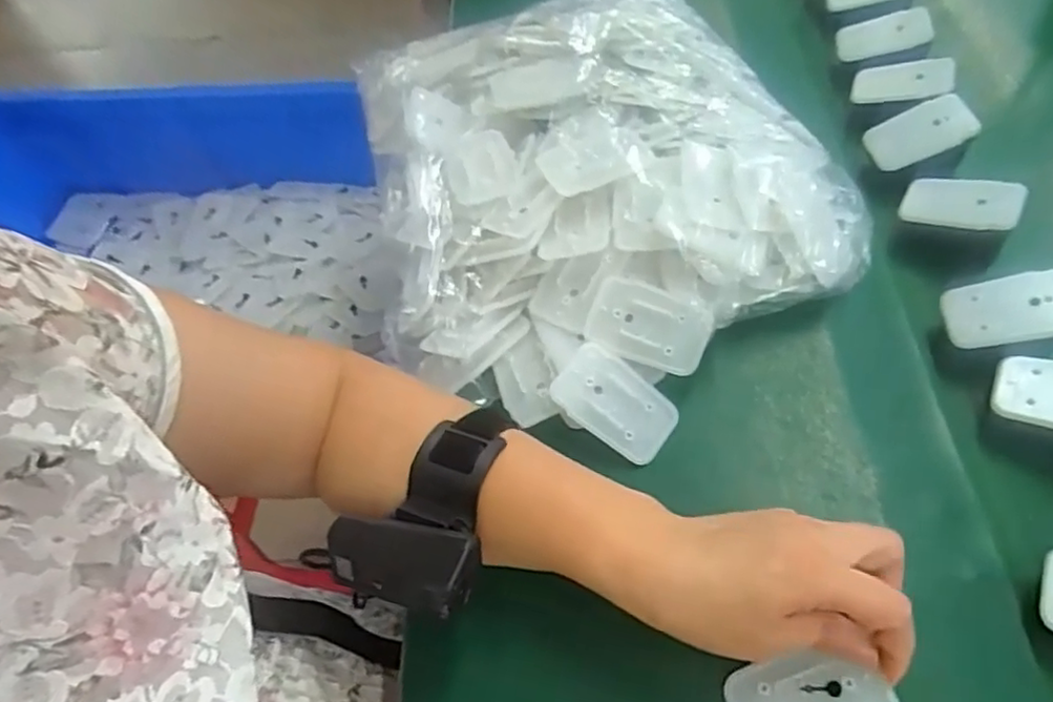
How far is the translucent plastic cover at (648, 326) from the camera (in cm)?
38.9
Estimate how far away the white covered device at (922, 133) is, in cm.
48.4
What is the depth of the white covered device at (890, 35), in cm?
54.1
